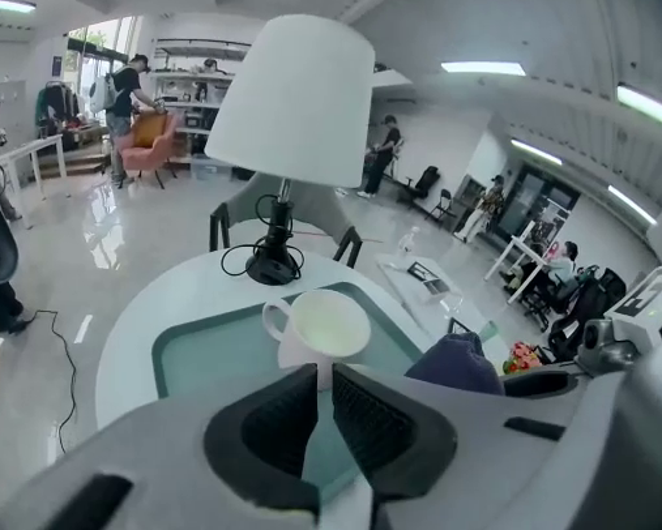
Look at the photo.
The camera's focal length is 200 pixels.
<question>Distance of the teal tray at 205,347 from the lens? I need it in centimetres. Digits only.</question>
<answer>21</answer>
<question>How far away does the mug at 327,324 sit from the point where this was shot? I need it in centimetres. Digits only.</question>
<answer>19</answer>
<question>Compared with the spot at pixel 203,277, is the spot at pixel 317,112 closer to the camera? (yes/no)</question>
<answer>yes</answer>
